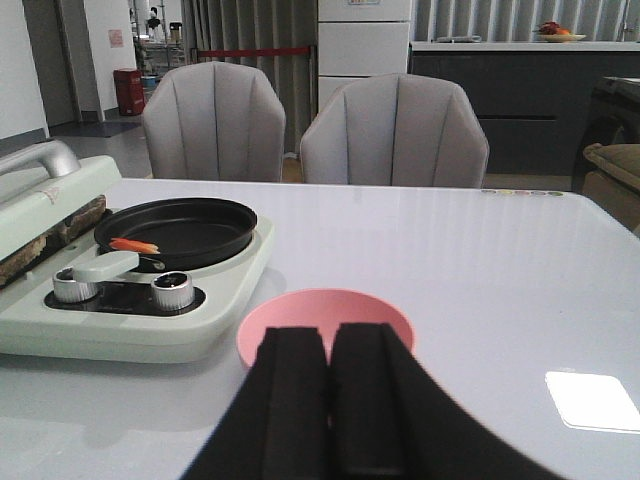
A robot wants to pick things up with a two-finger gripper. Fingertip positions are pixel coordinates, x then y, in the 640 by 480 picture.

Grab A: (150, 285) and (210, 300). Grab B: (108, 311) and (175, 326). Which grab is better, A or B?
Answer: A

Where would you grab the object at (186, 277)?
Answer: [[138, 302], [207, 291]]

